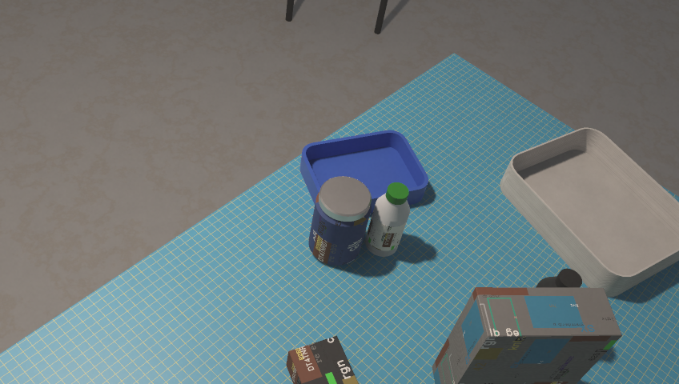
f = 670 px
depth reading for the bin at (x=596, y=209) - 110.8 centimeters
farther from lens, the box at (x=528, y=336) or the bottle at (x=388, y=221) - the bottle
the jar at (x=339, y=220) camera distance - 88.4 centimeters
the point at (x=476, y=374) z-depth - 76.5 centimeters
